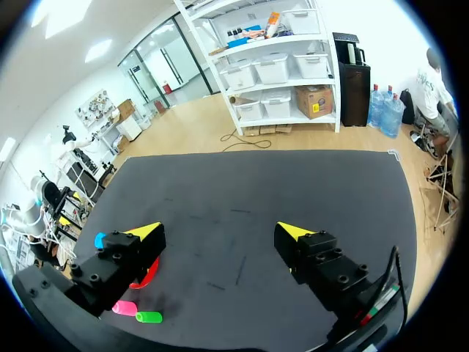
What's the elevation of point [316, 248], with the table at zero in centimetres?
19.5 cm.
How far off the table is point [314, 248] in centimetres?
19.5 cm.
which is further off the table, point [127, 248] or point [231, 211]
Point [127, 248].
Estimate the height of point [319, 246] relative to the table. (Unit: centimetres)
19.4 cm.
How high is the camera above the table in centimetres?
28.0 cm.
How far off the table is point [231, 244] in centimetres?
0.0 cm.
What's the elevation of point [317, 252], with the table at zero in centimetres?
19.2 cm.
